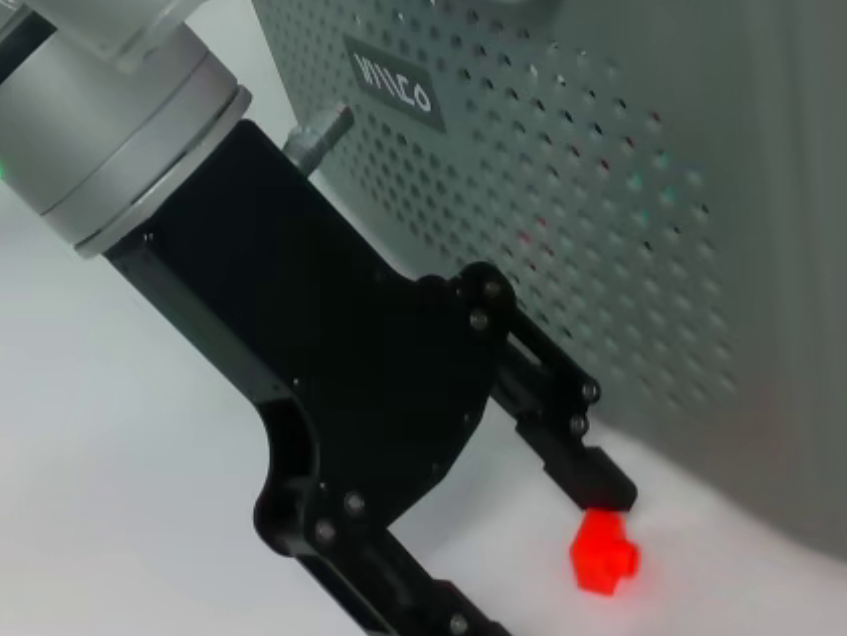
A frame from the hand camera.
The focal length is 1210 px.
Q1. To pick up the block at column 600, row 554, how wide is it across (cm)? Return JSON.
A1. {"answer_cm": 1.7}

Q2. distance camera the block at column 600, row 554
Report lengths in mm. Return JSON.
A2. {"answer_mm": 319}

